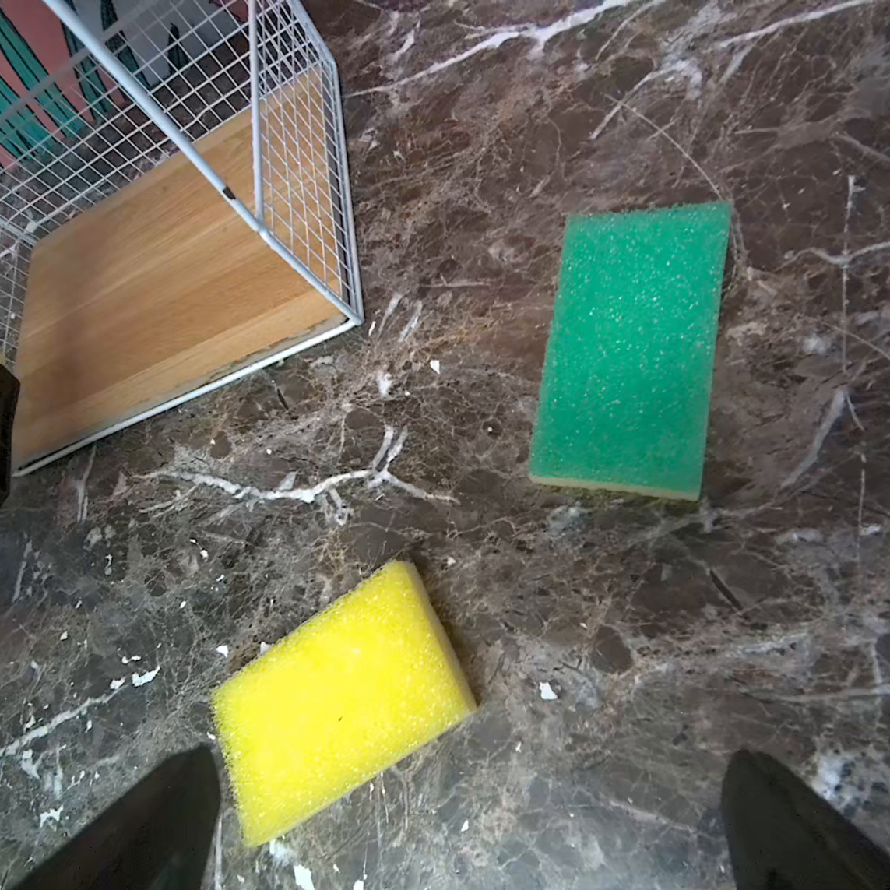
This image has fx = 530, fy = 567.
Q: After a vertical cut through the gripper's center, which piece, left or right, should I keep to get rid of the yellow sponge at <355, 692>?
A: right
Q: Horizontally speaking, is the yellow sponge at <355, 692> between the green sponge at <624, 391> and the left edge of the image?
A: yes
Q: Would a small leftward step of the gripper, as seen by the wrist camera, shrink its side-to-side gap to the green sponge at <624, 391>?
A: no
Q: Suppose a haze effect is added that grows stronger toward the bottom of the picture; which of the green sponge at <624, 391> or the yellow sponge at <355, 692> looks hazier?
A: the yellow sponge
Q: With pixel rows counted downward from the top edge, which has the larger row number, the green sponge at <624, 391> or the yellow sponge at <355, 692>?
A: the yellow sponge
